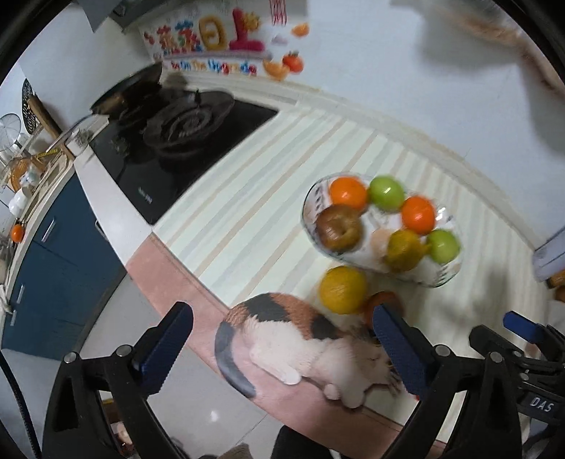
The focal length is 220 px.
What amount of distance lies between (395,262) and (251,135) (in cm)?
38.7

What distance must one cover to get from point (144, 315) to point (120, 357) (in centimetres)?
130.5

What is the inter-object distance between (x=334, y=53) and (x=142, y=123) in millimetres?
612

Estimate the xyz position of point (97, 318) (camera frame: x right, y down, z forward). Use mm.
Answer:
(-1256, 584, 1027)

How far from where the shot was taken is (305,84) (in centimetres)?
46.8

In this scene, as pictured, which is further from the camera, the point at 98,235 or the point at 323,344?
the point at 98,235

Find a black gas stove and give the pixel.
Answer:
(179,138)

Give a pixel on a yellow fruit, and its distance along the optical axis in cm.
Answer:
[342, 290], 24.4 cm

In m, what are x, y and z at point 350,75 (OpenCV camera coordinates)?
(0.145, -0.331, 0.374)

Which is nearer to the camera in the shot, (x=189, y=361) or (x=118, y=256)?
(x=118, y=256)

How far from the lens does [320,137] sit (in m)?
0.443

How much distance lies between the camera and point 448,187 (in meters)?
0.365

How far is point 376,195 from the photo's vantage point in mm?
308

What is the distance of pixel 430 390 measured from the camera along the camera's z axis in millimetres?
44

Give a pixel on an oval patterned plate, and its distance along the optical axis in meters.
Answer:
(311, 210), 0.337 meters

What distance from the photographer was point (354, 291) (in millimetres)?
241

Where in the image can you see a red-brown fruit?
(383,300)

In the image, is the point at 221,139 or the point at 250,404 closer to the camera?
the point at 221,139

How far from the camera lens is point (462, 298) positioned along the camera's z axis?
0.871ft

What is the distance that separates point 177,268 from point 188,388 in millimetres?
957

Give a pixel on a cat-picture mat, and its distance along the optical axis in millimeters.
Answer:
(298, 340), 270 millimeters

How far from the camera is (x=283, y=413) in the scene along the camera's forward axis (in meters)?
0.222

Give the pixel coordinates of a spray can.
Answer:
(553,250)
